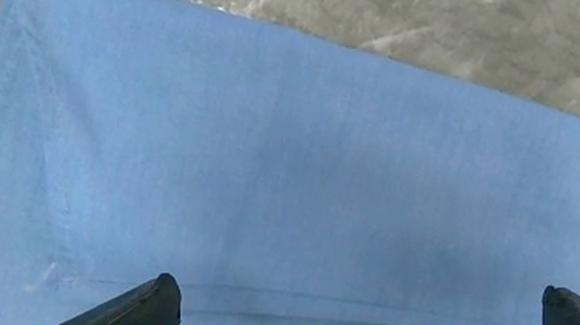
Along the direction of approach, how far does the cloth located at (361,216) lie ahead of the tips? Approximately 63 mm.
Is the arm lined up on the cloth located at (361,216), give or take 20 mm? No.
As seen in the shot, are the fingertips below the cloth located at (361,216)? Yes.
